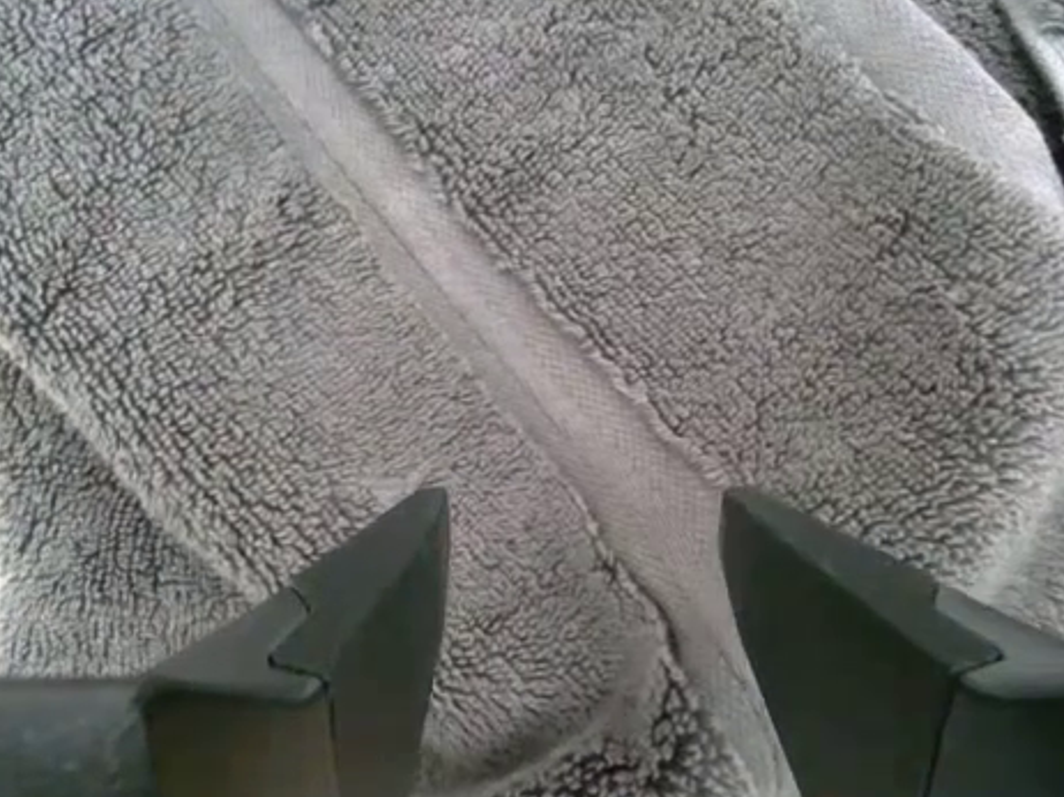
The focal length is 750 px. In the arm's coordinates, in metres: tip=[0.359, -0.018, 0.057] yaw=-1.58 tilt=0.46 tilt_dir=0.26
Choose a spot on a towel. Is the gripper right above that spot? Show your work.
Towel: at (574, 247)
Going straight down, the gripper lands at: (601, 508)
Gap right in the image ≈ -0.005 m
Gap up in the image ≈ 0.052 m
Image right, in the arm's axes = (cos(yaw), sin(yaw)) = (cos(-1.58), sin(-1.58)) = (-0.009, -1.000)
Image up, in the arm's axes = (-sin(yaw), cos(yaw)) = (1.000, -0.009)
Move = gap right × image right + gap up × image up = -0.005 × (-0.009, -1.000) + 0.052 × (1.000, -0.009) = (0.052, 0.005) m
Target = tip + move = (0.359, -0.018) + (0.052, 0.005) = (0.411, -0.013) m
Length of the move = √(0.052² + 0.005²) = 0.052 m
Lined up (within 0.02 m)? 0.052 ≥ 0.02, so no
